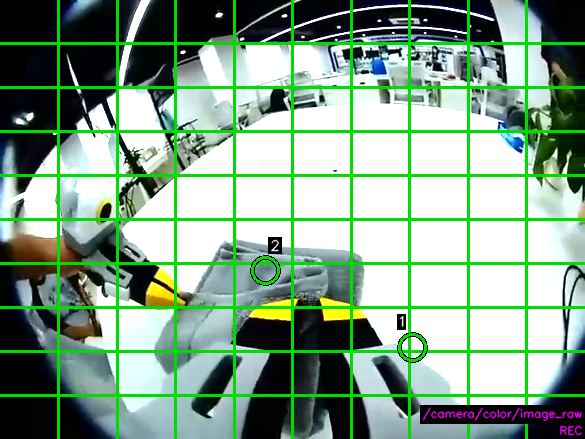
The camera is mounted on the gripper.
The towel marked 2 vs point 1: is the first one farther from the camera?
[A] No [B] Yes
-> B
